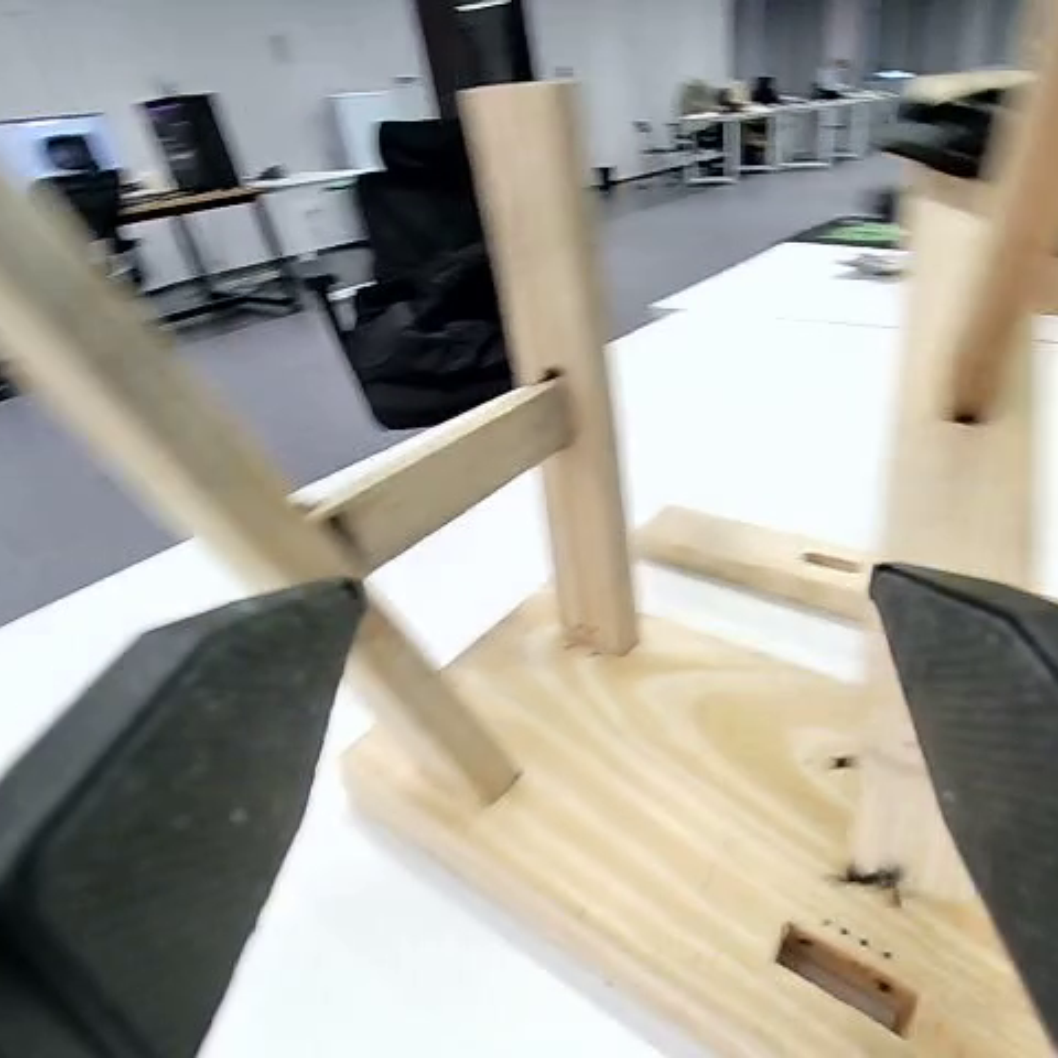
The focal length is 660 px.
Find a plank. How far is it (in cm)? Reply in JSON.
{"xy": [530, 159], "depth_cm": 20.7}
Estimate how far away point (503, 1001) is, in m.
0.209
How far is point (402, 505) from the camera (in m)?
0.197
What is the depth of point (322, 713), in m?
0.088
